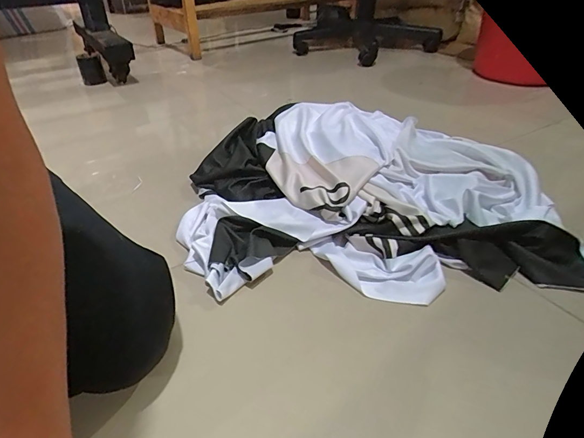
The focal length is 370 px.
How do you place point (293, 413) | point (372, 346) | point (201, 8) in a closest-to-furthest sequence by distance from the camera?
point (293, 413) < point (372, 346) < point (201, 8)

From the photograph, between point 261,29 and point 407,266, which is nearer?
point 407,266

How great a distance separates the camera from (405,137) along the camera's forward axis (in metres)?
0.69

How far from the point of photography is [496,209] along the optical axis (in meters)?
0.59

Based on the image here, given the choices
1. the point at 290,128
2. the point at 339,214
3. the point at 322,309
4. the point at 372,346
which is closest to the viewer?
the point at 372,346

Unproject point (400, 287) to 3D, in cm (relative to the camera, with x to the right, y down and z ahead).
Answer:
(14.5, 9.2, 51.7)

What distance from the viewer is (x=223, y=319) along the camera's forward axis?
1.589 feet

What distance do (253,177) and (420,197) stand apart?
0.922 ft

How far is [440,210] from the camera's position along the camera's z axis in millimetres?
581

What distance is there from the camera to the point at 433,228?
0.55 m

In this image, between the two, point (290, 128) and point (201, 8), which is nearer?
point (290, 128)

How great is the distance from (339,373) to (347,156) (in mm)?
346

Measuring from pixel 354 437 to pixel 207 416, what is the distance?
0.485 ft

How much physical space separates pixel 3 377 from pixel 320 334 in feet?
1.10

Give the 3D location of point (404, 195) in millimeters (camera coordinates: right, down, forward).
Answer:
(174, -36, 596)

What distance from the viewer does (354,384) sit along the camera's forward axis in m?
0.41

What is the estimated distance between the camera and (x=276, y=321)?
48.7 centimetres

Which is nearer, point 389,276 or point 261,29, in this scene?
point 389,276

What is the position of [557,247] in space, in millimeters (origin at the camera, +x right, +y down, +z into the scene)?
(353, 38, 529)

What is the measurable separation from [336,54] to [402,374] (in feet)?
4.93

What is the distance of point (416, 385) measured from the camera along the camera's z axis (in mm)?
407

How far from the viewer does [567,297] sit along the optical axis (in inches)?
20.25

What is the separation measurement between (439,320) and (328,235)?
19.0 cm
